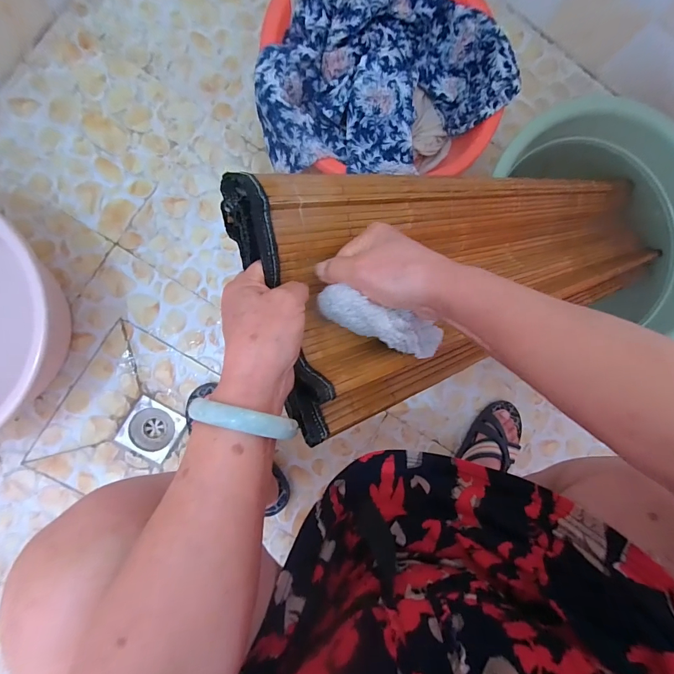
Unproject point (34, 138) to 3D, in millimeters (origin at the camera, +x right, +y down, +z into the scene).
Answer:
(-519, -341, 656)

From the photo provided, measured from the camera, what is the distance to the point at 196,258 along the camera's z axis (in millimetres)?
664

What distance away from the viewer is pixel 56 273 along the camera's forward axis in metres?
0.645

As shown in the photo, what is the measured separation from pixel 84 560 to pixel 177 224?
1.890 feet

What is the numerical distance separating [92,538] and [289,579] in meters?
0.181

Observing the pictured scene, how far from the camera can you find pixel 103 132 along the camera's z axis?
2.171ft

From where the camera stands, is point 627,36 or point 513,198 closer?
point 513,198

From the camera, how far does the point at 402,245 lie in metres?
0.282

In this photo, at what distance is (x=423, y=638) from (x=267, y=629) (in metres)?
0.133

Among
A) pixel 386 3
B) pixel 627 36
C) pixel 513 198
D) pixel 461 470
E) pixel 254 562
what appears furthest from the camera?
pixel 627 36

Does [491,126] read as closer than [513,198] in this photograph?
No

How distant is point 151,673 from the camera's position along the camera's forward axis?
6.83 inches

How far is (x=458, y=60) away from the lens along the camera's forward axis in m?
0.623

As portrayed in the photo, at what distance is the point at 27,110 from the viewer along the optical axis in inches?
25.78

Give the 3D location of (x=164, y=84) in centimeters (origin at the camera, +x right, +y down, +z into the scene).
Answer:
(-30.7, -45.1, 67.1)

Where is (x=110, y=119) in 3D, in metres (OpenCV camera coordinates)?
(-0.395, -0.382, 0.663)

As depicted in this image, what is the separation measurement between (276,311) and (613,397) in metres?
0.225

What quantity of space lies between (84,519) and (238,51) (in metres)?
0.761

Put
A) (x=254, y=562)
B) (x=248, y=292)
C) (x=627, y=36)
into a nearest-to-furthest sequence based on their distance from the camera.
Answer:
(x=254, y=562), (x=248, y=292), (x=627, y=36)

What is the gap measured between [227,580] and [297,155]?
1.838ft

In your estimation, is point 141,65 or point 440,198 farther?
point 141,65

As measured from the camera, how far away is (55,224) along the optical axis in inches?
25.81

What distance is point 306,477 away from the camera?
0.688 m
